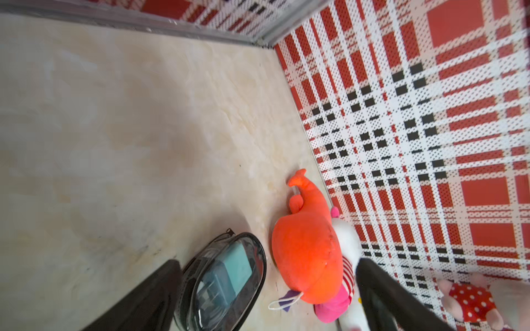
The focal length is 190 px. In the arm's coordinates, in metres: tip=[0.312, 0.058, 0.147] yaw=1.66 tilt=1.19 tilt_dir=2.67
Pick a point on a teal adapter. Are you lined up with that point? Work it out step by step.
Teal adapter: at (238, 265)
Where the gripper would land if it went straight down: (148, 264)
Error right in the picture ≈ 0.077 m
Error up in the picture ≈ -0.002 m
Picture right, in the arm's axes = (cos(yaw), sin(yaw)) = (cos(1.66), sin(1.66)) = (-0.089, 0.996)
Picture up, in the arm's axes = (-sin(yaw), cos(yaw)) = (-0.996, -0.089)
Move = error right × picture right + error up × picture up = 0.077 × (-0.089, 0.996) + (-0.002) × (-0.996, -0.089) = (-0.005, 0.077) m
Goal = tip + move = (0.312, 0.058) + (-0.005, 0.077) = (0.307, 0.135) m
Length of the move = √((-0.005)² + 0.077²) = 0.077 m
Lined up (within 0.02 m)? 0.077 ≥ 0.02, so no
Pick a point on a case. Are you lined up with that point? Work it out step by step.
Case: at (221, 283)
Where the gripper would land if it went straight down: (148, 264)
Error right in the picture ≈ 0.056 m
Error up in the picture ≈ -0.016 m
Picture right, in the arm's axes = (cos(yaw), sin(yaw)) = (cos(1.66), sin(1.66)) = (-0.089, 0.996)
Picture up, in the arm's axes = (-sin(yaw), cos(yaw)) = (-0.996, -0.089)
Move = error right × picture right + error up × picture up = 0.056 × (-0.089, 0.996) + (-0.016) × (-0.996, -0.089) = (0.011, 0.057) m
Goal = tip + move = (0.312, 0.058) + (0.011, 0.057) = (0.323, 0.115) m
Length of the move = √(0.011² + 0.057²) = 0.058 m
Lined up (within 0.02 m)? 0.058 ≥ 0.02, so no
